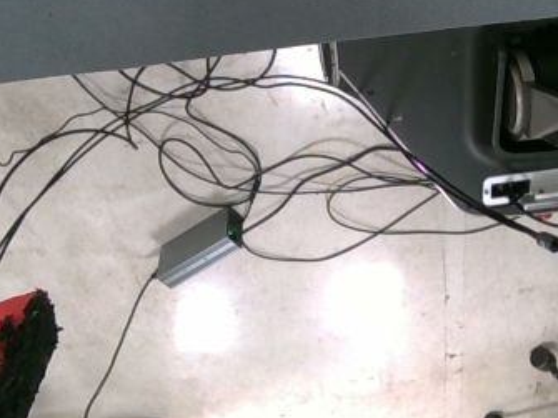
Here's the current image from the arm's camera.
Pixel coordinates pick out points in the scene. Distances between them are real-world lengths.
Any idea how far the spot at pixel 455,127 is from the spot at pixel 45,140?
79 centimetres
What depth does the camera see the spot at pixel 532,285 at?
163 centimetres
Please give distance of the spot at pixel 532,285 from the spot at pixel 377,362.
48 centimetres
What is the depth separation between the spot at pixel 177,257 and the spot at pixel 377,362, the farther of the two?
41 centimetres
Which one is less deep in the scene, the spot at pixel 199,293 or the spot at pixel 455,127?
The spot at pixel 455,127
